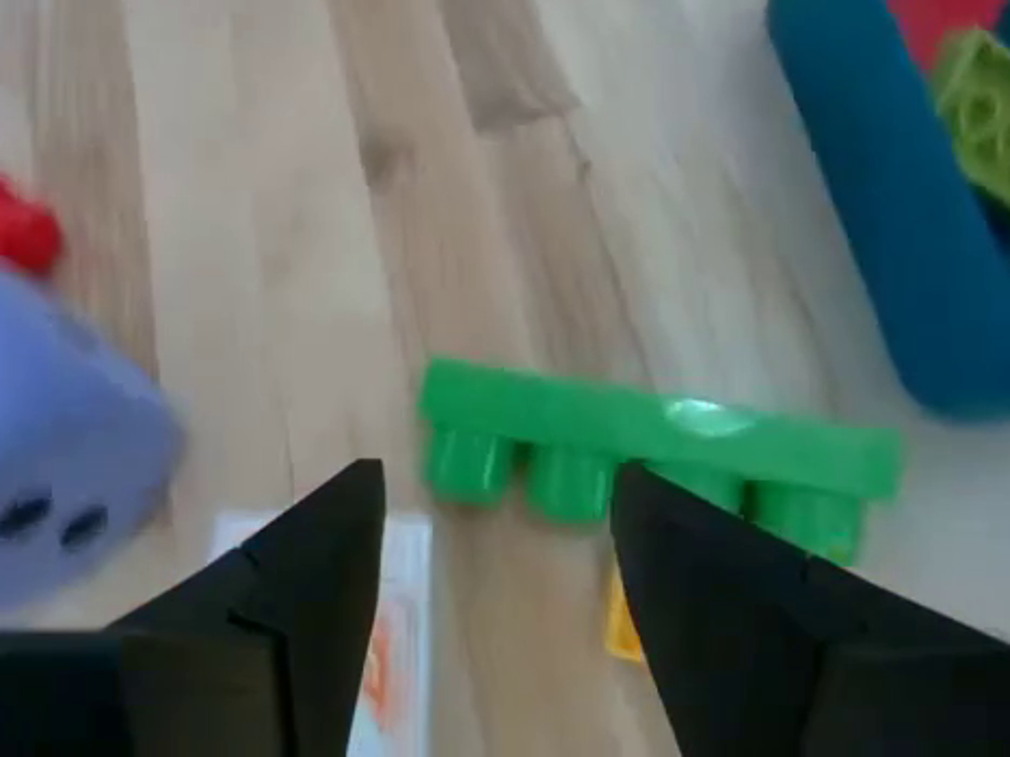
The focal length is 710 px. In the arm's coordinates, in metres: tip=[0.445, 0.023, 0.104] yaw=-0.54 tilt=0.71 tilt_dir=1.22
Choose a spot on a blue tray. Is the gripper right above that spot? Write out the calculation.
Blue tray: pixel (998, 299)
Spot straight below the gripper: (527, 551)
Offset right in the image ≈ 0.111 m
Offset up in the image ≈ 0.048 m
Image right, in the arm's axes = (cos(yaw), sin(yaw)) = (cos(-0.54), sin(-0.54)) = (0.858, -0.514)
Image up, in the arm's axes = (-sin(yaw), cos(yaw)) = (0.514, 0.858)
Move = offset right · image right + offset up · image up = 0.111 · (0.858, -0.514) + 0.048 · (0.514, 0.858) = (0.120, -0.016) m
Goal = tip + move = (0.445, 0.023) + (0.120, -0.016) = (0.565, 0.007) m
Distance to move = √(0.120² + (-0.016)²) = 0.121 m
Lined up (within 0.02 m)? 0.121 ≥ 0.02, so no
